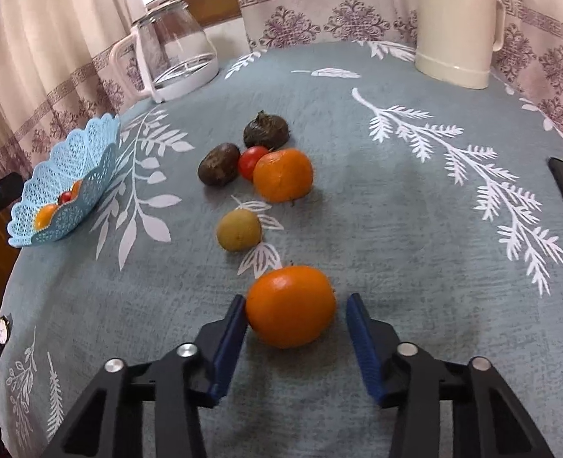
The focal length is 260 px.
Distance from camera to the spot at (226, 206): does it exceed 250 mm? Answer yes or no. No.
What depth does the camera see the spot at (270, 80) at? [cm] 33.3 cm.
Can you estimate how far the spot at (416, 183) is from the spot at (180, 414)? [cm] 18.4 cm.
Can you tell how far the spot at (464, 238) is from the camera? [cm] 12.8 cm.
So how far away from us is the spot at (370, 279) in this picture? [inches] 5.1 in.
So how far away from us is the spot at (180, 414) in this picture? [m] 0.049 m.
